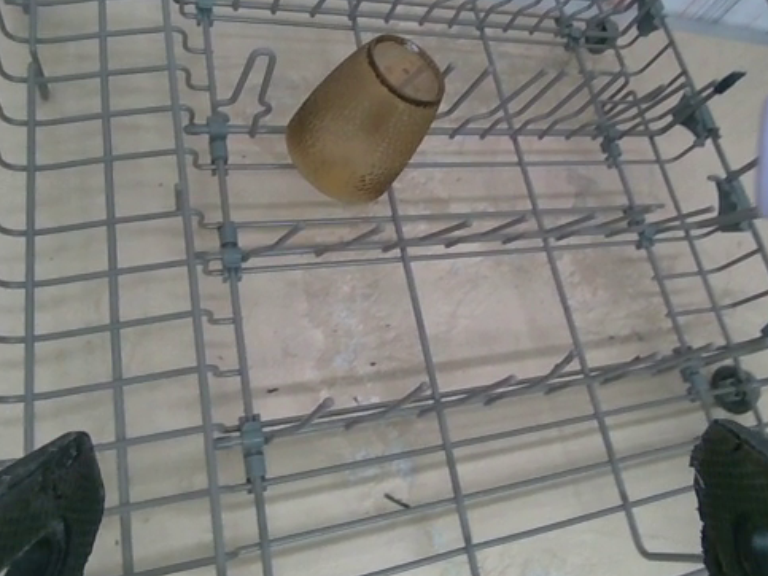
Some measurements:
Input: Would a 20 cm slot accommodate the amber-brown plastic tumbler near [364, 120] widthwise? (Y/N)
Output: Y.
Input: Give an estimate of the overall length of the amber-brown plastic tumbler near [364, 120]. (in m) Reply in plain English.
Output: A ruler laid along the amber-brown plastic tumbler near [364, 120] would read about 0.098 m.
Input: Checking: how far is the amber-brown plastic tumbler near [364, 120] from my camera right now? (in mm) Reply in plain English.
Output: The distance from the camera to the amber-brown plastic tumbler near [364, 120] is 332 mm.
